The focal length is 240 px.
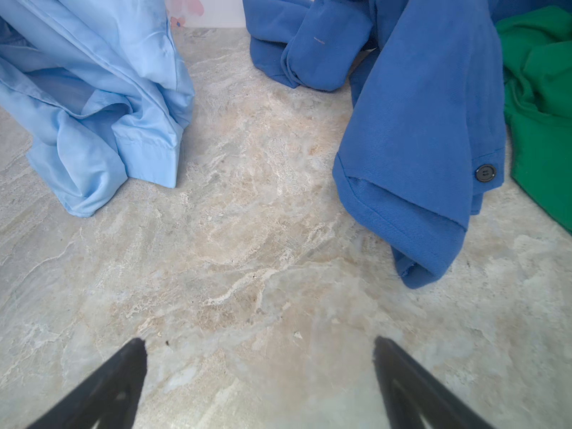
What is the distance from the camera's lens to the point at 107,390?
0.07 meters

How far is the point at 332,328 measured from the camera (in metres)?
0.26

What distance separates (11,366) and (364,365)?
38.3cm

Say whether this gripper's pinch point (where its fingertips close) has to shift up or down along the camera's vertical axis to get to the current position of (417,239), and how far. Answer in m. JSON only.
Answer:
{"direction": "up", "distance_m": 0.027}

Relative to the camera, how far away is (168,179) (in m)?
0.33

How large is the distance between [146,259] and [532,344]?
1.390 ft

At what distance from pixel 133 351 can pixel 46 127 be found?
35.0 centimetres

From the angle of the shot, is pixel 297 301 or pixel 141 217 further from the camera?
pixel 141 217

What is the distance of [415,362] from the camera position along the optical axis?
8.1cm

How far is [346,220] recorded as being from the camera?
1.035 feet

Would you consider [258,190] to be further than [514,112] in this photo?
No

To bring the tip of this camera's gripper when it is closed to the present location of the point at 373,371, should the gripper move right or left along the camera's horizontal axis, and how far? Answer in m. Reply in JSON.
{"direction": "right", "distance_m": 0.094}

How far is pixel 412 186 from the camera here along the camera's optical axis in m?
0.25

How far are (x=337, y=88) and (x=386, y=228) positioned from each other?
0.27 metres

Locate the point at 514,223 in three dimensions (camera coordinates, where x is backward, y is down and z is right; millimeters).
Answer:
(-311, 9, 269)

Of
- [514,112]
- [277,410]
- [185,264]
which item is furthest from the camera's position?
[514,112]

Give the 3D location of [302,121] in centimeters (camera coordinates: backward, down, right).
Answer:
(-38.8, -14.0, 2.5)

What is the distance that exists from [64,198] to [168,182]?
147mm

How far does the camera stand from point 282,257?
29.5 cm

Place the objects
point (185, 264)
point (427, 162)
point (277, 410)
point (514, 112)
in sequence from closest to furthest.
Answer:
point (277, 410) → point (427, 162) → point (185, 264) → point (514, 112)

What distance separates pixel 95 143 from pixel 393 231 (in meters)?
0.38

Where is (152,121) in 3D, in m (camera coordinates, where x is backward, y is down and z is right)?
(-0.306, -0.116, -0.178)

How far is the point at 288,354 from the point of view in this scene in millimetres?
252

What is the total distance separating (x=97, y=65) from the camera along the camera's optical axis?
27.4 centimetres

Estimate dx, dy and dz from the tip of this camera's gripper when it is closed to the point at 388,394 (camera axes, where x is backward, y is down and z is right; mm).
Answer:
(5, 10, 45)

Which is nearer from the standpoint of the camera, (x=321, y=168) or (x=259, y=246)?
(x=259, y=246)

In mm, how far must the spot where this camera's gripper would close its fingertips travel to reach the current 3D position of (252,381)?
184
